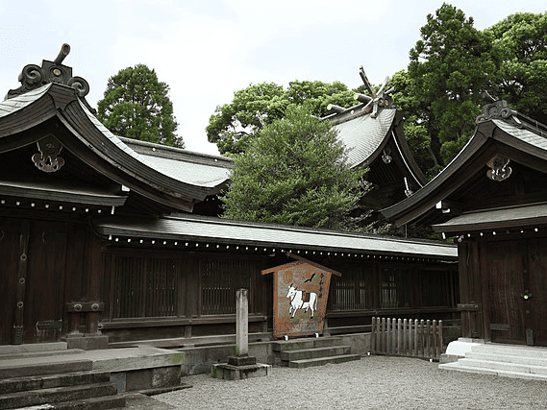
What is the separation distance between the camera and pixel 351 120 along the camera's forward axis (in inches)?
1153

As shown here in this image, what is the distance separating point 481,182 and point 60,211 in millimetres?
10470

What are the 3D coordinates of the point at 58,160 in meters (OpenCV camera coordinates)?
(-4.30, -0.88, 9.59)

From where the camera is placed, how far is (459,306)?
41.4 feet

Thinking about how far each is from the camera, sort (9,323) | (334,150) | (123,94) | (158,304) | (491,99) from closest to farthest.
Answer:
(9,323), (158,304), (491,99), (334,150), (123,94)

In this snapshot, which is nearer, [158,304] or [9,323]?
[9,323]

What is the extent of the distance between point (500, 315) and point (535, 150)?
13.7ft

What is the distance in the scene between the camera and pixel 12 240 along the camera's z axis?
9.33 meters

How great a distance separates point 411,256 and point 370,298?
5.99 ft

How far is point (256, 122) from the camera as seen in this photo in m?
40.8

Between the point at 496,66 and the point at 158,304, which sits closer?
the point at 158,304

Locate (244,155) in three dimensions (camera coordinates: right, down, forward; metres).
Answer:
(-1.16, -2.00, 19.24)

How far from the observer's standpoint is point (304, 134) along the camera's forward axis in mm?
18475

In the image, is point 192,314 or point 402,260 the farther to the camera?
point 402,260

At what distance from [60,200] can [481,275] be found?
403 inches

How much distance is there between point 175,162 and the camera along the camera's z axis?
23585mm

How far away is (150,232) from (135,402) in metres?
3.55

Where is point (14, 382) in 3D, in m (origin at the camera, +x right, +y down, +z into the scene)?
(-3.93, 2.70, 7.29)

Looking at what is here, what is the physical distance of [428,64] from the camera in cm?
2726

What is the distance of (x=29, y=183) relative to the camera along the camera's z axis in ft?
29.8

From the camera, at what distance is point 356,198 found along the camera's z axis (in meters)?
17.6

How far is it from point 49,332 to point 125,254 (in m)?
2.15

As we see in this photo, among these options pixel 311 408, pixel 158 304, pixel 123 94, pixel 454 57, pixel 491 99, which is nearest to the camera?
pixel 311 408
